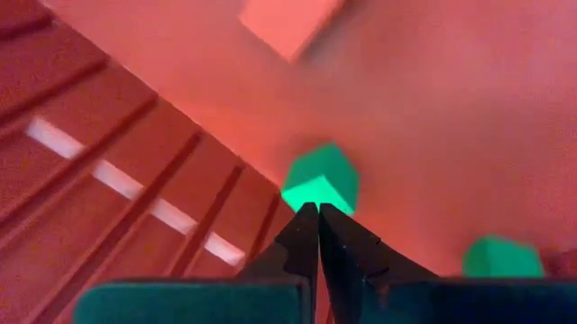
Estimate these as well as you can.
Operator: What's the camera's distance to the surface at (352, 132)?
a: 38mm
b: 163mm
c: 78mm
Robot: b
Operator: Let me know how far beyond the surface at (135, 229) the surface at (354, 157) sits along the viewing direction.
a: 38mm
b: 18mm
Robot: a
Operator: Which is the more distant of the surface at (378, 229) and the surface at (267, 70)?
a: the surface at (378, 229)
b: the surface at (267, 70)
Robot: a
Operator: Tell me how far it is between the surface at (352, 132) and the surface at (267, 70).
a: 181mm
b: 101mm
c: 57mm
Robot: c
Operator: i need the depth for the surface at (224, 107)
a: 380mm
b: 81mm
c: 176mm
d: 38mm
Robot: c
